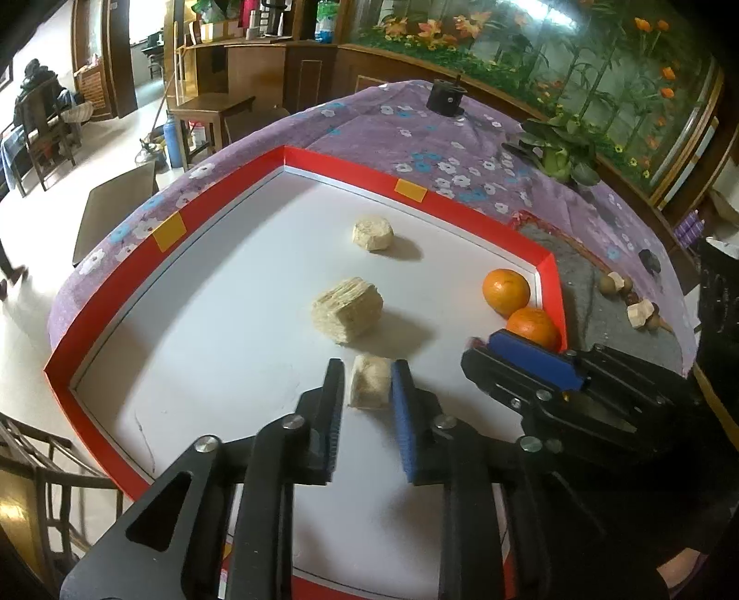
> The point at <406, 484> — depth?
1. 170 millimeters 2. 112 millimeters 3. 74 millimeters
2.
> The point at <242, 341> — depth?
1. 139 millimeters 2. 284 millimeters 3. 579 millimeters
1.
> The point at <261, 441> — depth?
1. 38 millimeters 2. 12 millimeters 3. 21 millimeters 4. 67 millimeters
4.
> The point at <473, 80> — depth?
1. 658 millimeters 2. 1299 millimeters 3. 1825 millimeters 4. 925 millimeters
4.
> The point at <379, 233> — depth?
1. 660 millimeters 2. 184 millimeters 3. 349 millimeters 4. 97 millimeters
2.
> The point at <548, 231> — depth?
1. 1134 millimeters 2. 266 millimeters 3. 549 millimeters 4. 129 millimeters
2.
